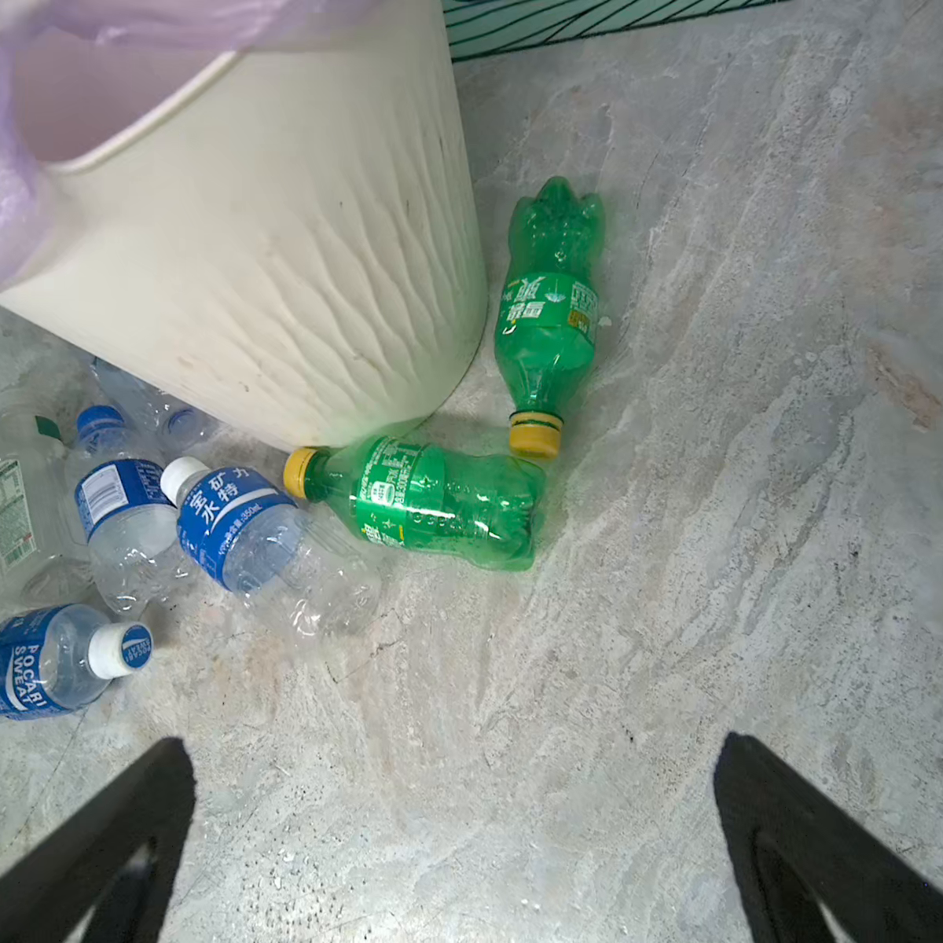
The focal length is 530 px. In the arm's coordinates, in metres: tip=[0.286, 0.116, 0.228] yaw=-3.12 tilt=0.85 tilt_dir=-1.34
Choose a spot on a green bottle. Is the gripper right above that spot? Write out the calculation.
Green bottle: pixel (548, 306)
Where the gripper would land: (539, 703)
Offset right in the picture ≈ 0.023 m
Offset up in the picture ≈ 0.200 m
Picture right, in the arm's axes = (cos(yaw), sin(yaw)) = (cos(-3.12), sin(-3.12)) = (-1.000, -0.022)
Picture up, in the arm's axes = (-sin(yaw), cos(yaw)) = (0.022, -1.000)
Move = offset right × picture right + offset up × picture up = 0.023 × (-1.000, -0.022) + 0.200 × (0.022, -1.000) = (-0.019, -0.201) m
New position = tip + move = (0.286, 0.116) + (-0.019, -0.201) = (0.267, -0.085) m
Distance to move = √((-0.019)² + (-0.201)²) = 0.202 m
Lined up (within 0.02 m)? 0.202 ≥ 0.02, so no
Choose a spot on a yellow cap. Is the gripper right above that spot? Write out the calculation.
Yellow cap: pixel (533, 427)
Where the gripper would land: (539, 703)
Offset right in the picture ≈ 0.009 m
Offset up in the picture ≈ 0.140 m
Picture right, in the arm's axes = (cos(yaw), sin(yaw)) = (cos(-3.12), sin(-3.12)) = (-1.000, -0.022)
Picture up, in the arm's axes = (-sin(yaw), cos(yaw)) = (0.022, -1.000)
Move = offset right × picture right + offset up × picture up = 0.009 × (-1.000, -0.022) + 0.140 × (0.022, -1.000) = (-0.006, -0.140) m
New position = tip + move = (0.286, 0.116) + (-0.006, -0.140) = (0.280, -0.024) m
Distance to move = √((-0.006)² + (-0.140)²) = 0.140 m
Lined up (within 0.02 m)? 0.140 ≥ 0.02, so no
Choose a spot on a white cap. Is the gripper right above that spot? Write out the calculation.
White cap: pixel (119, 653)
Where the gripper would land: (539, 703)
Offset right in the picture ≈ -0.247 m
Offset up in the picture ≈ 0.028 m
Picture right, in the arm's axes = (cos(yaw), sin(yaw)) = (cos(-3.12), sin(-3.12)) = (-1.000, -0.022)
Picture up, in the arm's axes = (-sin(yaw), cos(yaw)) = (0.022, -1.000)
Move = offset right × picture right + offset up × picture up = -0.247 × (-1.000, -0.022) + 0.028 × (0.022, -1.000) = (0.248, -0.023) m
New position = tip + move = (0.286, 0.116) + (0.248, -0.023) = (0.534, 0.093) m
Distance to move = √(0.248² + (-0.023)²) = 0.249 m
Lined up (within 0.02 m)? 0.249 ≥ 0.02, so no
